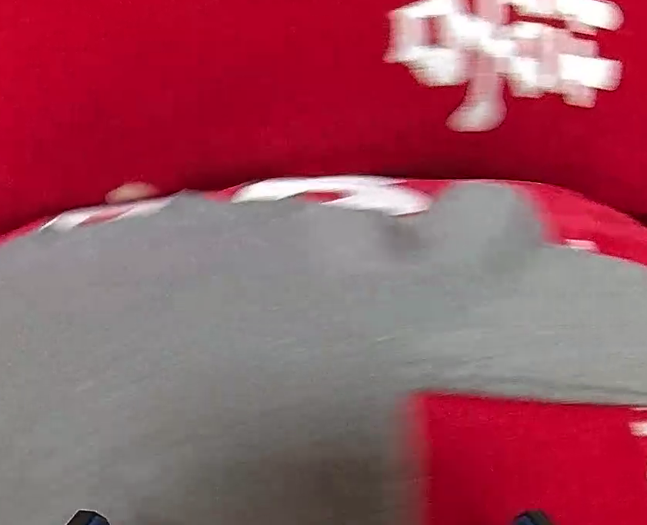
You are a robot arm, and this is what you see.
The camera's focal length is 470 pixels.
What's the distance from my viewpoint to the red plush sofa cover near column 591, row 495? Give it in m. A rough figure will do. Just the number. 0.14
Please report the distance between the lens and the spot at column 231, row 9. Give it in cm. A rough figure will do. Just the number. 33
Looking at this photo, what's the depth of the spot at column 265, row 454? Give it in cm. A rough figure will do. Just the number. 15
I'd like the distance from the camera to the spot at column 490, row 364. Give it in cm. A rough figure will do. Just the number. 18
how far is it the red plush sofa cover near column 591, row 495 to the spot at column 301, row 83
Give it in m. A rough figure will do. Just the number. 0.33
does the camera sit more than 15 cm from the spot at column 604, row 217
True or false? true
